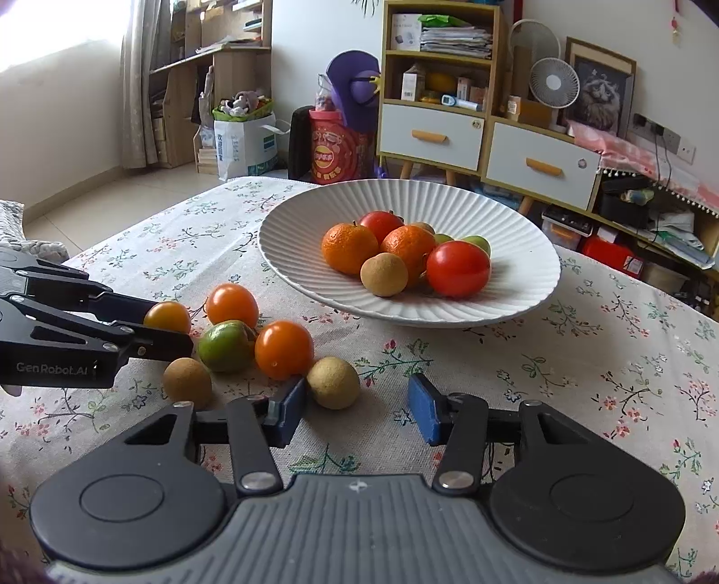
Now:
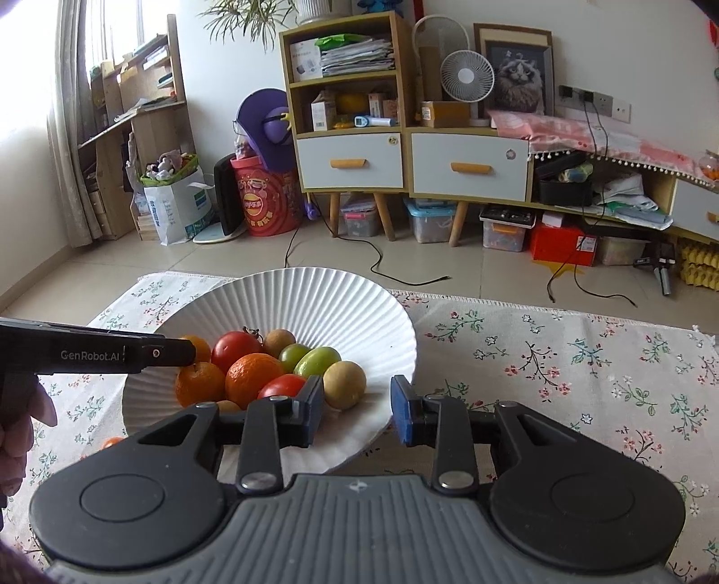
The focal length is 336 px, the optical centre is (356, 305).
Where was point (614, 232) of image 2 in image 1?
[660, 261]
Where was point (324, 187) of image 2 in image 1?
[400, 153]
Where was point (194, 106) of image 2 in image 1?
[278, 54]
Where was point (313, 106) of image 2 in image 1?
[405, 76]
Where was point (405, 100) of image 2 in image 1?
[494, 91]
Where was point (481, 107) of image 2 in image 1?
[561, 115]
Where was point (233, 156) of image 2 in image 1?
[311, 108]
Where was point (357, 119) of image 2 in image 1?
[445, 98]
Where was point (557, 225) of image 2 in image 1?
[611, 240]
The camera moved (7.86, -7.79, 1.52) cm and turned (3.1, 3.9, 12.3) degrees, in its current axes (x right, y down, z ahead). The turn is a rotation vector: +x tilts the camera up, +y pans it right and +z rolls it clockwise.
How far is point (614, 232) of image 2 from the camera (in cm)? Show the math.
In image 1: (660, 261)
Lens distortion: too large to triangulate
Depth by eye ≈ 82.0 cm
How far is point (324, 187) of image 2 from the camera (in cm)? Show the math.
In image 1: (400, 153)
Lens distortion: too large to triangulate
Depth by eye ≈ 109.2 cm
